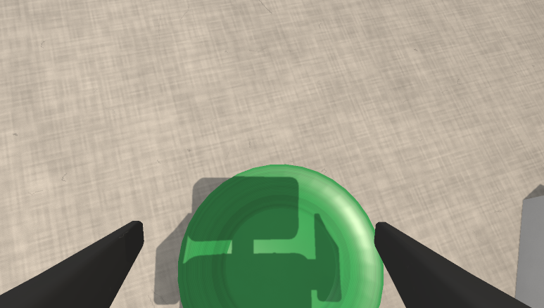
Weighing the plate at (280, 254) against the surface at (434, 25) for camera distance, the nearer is the plate at (280, 254).
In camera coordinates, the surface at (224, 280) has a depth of 26.2 centimetres.
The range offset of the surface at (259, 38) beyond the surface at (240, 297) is 8.2 centimetres.
